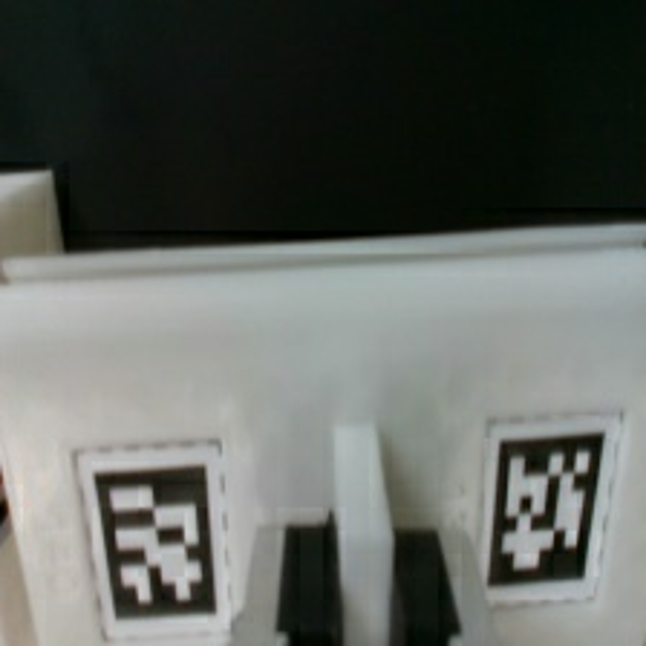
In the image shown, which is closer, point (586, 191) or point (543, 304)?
point (543, 304)

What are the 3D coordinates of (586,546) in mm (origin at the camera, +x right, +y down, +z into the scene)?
(66, 33, 117)

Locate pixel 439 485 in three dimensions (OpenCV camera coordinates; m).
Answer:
(0.027, 0.023, 0.111)

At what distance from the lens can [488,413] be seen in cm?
10.8

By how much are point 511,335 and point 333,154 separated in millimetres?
53

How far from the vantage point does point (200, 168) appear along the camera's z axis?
0.416ft

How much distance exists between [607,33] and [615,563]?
78 mm

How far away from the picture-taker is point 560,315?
0.337 feet

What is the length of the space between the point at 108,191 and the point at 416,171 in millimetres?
87

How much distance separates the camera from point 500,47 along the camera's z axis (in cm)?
11.9

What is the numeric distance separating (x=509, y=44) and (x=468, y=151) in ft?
0.058

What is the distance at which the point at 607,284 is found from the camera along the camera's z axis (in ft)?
0.333

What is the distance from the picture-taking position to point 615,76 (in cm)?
12.0

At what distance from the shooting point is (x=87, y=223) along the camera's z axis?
131 mm

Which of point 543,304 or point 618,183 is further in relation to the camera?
point 618,183

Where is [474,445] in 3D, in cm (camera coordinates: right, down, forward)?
(3.5, 1.7, 10.9)

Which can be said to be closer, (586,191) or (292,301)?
(292,301)

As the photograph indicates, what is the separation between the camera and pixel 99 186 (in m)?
0.129

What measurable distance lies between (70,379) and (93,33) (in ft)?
0.174

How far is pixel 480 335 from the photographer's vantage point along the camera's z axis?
0.103 metres

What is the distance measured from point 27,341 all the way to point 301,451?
6.2 centimetres
